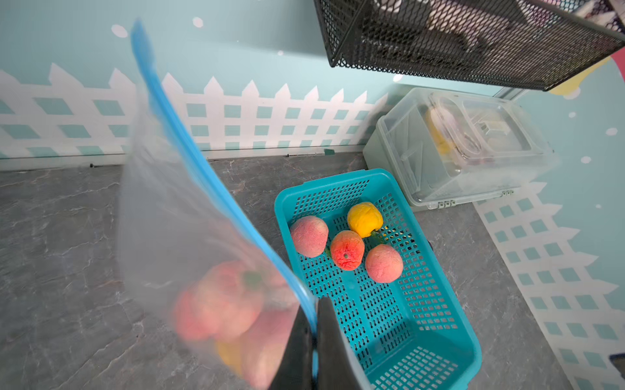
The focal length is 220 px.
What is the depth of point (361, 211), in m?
0.446
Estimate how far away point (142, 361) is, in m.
0.296
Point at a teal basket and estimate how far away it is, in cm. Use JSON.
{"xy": [404, 324], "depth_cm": 44.2}
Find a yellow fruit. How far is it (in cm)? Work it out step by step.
Position in the image: (365, 220)
Endpoints: (353, 206), (372, 230)
Apparent span = √((372 − 353)² + (230 − 206)²) = 31 px
Physical span ≈ 5.9 cm
Distance = focal length × physical span ÷ apparent span = 220 × 5.9 ÷ 31 = 41.9 cm
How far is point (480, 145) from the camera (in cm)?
42.6
